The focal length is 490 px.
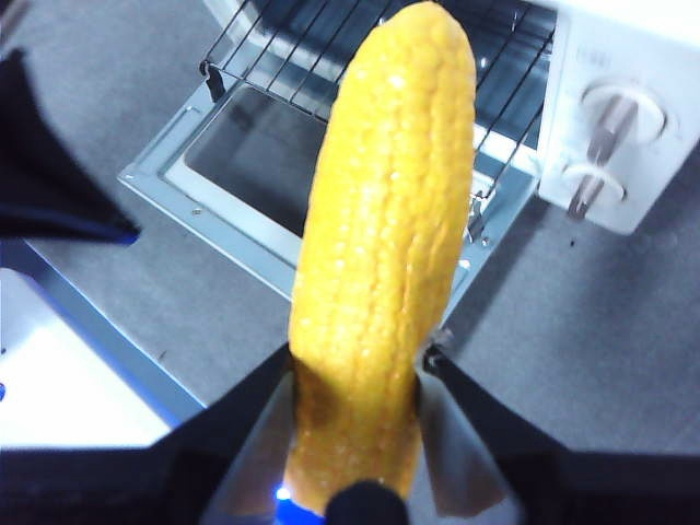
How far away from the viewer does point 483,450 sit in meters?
0.082

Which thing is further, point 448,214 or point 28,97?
point 28,97

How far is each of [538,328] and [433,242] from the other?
0.878 ft

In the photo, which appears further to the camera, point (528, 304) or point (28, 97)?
point (528, 304)

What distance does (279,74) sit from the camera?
0.458m

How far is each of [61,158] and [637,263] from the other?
350mm

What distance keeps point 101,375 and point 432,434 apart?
387 mm

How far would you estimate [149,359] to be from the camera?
0.412 metres

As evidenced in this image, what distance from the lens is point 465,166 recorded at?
0.111 metres

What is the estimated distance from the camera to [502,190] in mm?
351

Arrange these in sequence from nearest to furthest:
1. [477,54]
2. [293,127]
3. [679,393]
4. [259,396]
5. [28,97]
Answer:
[259,396] < [28,97] < [679,393] < [477,54] < [293,127]

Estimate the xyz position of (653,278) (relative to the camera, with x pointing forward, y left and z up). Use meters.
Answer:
(0.342, -0.203, -0.012)

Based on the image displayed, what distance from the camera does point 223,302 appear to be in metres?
0.409

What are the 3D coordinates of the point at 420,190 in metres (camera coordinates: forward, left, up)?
(0.106, -0.013, 0.015)

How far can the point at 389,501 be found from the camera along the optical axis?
0.233ft

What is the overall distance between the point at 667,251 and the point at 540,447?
324 mm

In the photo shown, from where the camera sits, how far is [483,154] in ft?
1.161

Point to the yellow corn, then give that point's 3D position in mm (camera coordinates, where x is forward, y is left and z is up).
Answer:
(386, 230), at (107, -6, 7)
